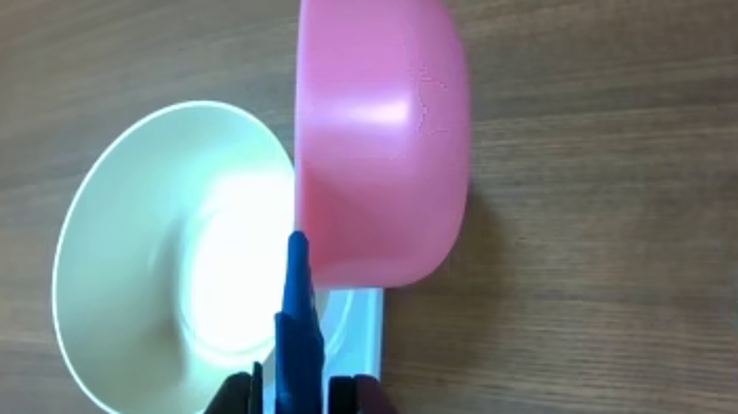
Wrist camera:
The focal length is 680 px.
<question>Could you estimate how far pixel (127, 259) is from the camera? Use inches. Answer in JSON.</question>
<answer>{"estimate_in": 16.0}</answer>
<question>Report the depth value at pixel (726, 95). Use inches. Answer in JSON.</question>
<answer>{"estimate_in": 13.7}</answer>
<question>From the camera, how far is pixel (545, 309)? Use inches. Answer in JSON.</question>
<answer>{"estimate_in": 14.2}</answer>
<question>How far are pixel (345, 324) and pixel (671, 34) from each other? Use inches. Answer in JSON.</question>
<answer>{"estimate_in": 9.1}</answer>
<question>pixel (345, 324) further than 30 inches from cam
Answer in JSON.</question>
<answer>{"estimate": false}</answer>
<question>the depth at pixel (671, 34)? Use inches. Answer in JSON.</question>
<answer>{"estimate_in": 14.4}</answer>
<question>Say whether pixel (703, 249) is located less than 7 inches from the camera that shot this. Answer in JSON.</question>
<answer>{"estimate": false}</answer>
